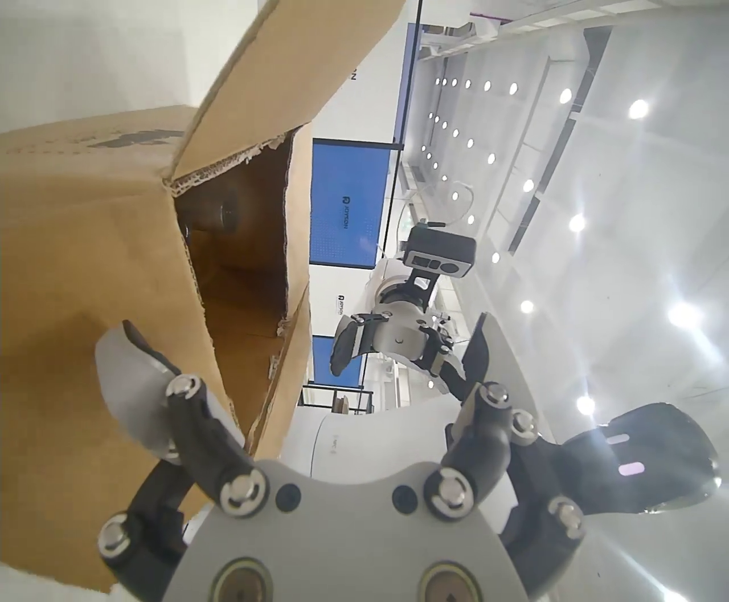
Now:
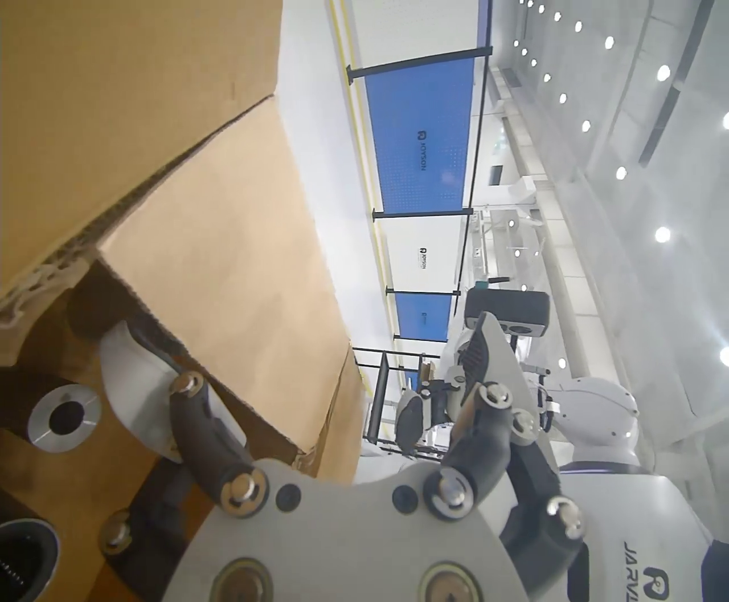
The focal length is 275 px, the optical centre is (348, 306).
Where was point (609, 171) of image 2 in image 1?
[487, 255]
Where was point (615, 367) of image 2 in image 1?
hidden
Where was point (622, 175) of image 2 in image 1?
[496, 259]
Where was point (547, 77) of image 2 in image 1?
[444, 178]
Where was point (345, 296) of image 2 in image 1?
hidden
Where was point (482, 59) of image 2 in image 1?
[395, 153]
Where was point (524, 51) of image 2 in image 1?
[428, 155]
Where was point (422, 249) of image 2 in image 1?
[340, 297]
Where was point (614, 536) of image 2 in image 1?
hidden
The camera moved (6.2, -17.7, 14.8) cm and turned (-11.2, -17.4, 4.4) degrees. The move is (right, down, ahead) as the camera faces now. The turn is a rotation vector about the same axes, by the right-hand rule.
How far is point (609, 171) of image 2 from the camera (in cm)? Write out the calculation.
In image 1: (487, 255)
Lens distortion: too large to triangulate
Depth ≈ 477.4 cm
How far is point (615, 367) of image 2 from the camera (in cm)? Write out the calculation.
In image 1: hidden, so can't triangulate
Depth ≈ 441.0 cm
